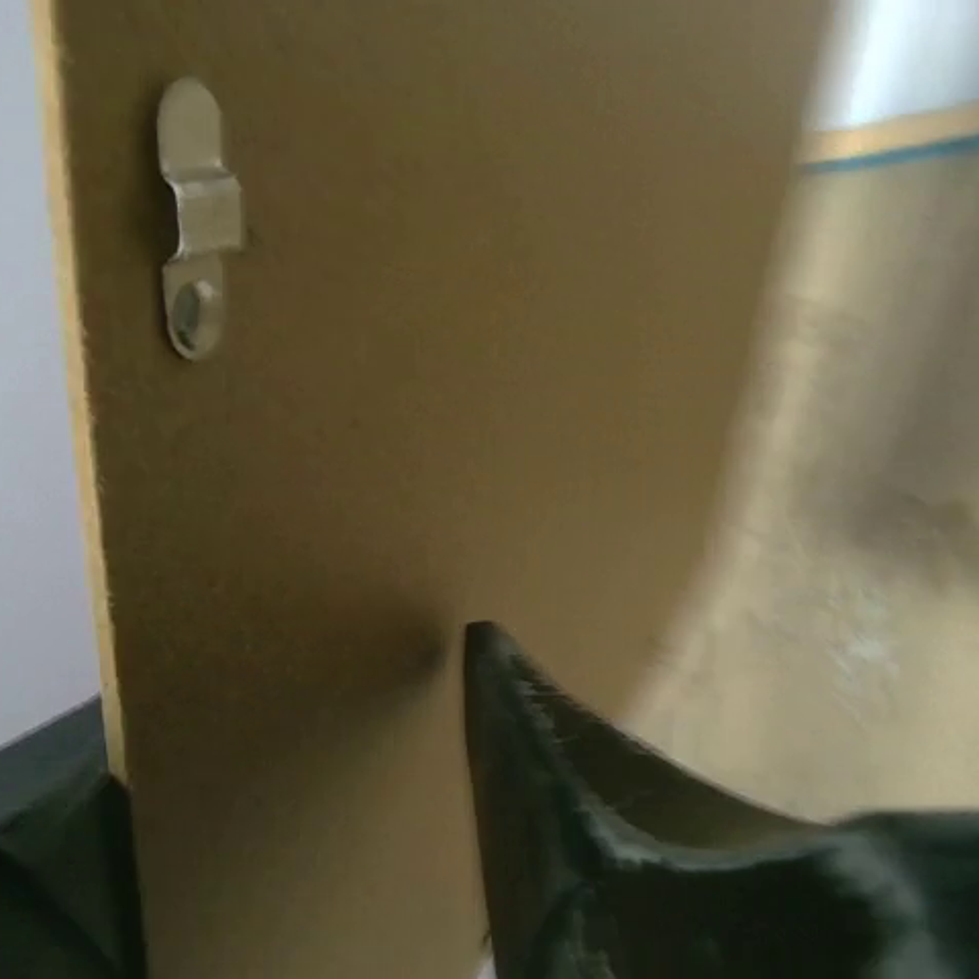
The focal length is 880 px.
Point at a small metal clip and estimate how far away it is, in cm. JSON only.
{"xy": [200, 178], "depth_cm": 8.3}
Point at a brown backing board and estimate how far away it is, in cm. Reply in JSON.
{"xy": [433, 449], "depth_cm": 12.8}
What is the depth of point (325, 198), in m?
0.098
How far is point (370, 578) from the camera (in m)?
0.120
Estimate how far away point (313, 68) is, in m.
0.093
